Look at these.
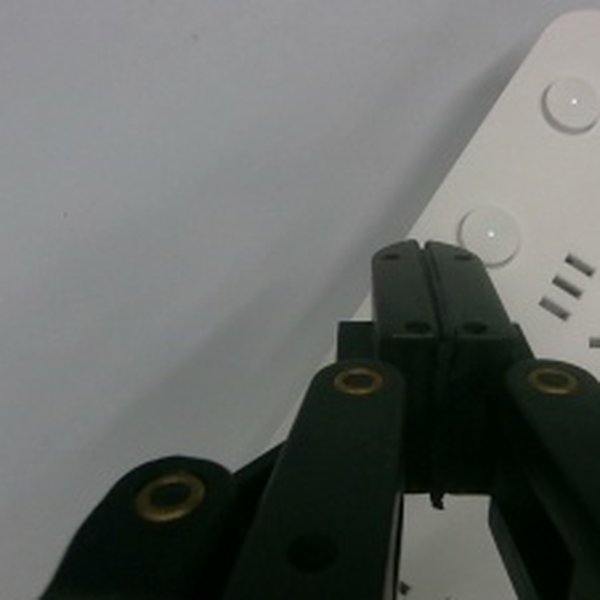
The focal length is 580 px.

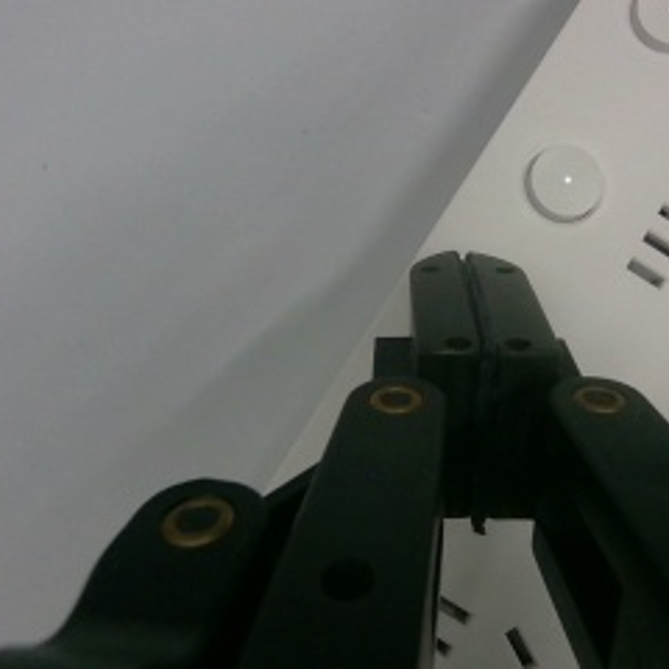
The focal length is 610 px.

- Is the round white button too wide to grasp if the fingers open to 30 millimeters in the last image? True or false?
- False
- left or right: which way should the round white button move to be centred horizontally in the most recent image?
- Left
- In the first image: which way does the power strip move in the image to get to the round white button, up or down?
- Up
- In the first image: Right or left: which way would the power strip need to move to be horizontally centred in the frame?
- Left
